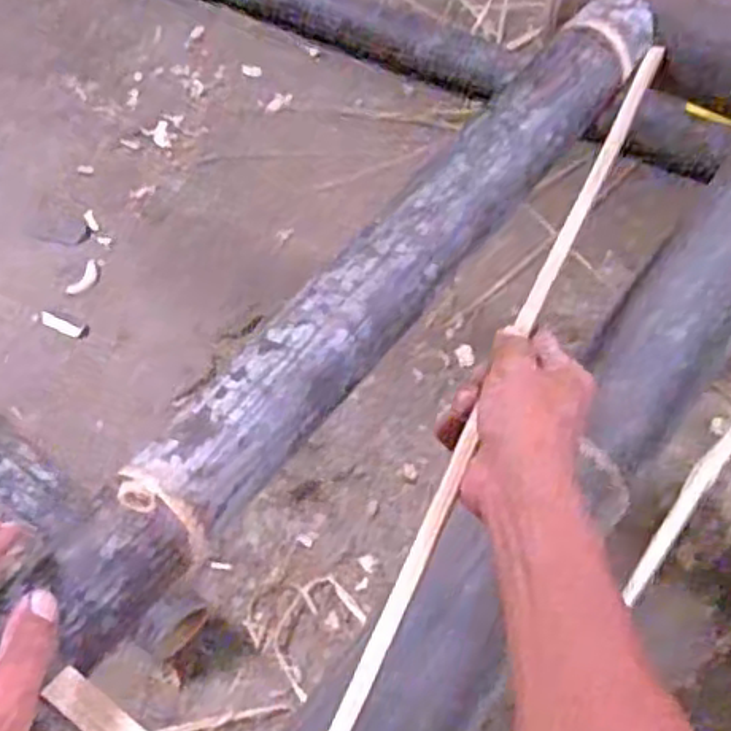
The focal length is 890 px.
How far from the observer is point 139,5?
4.397 feet

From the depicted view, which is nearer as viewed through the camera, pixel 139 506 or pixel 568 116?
pixel 139 506

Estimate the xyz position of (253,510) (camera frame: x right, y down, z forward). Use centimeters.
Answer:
(-11.3, 14.6, 88.3)

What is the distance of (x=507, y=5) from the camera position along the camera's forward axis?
1350 mm

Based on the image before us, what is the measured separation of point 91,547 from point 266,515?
425mm

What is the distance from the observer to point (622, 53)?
0.705 metres

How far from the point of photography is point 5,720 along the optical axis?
377 mm

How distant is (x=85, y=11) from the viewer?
4.327ft

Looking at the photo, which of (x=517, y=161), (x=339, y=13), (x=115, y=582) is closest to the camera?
(x=115, y=582)

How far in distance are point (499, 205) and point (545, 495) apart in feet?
0.883

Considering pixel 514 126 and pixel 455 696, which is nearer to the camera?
pixel 455 696

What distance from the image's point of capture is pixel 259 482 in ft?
1.700

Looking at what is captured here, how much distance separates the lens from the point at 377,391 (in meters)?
0.960

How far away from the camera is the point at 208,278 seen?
1.068m

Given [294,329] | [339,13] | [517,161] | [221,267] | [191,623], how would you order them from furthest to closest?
[339,13] > [221,267] > [191,623] > [517,161] > [294,329]

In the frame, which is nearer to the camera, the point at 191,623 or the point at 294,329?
the point at 294,329

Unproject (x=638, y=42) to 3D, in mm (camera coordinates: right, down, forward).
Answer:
(212, -252, 731)

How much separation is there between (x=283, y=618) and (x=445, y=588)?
0.379 meters

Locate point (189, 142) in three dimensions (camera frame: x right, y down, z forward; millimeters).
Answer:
(-232, -293, 1191)

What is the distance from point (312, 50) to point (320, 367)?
887 mm

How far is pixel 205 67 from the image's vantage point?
1264 millimetres

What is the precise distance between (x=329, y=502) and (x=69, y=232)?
19.24 inches

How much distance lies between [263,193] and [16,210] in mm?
312
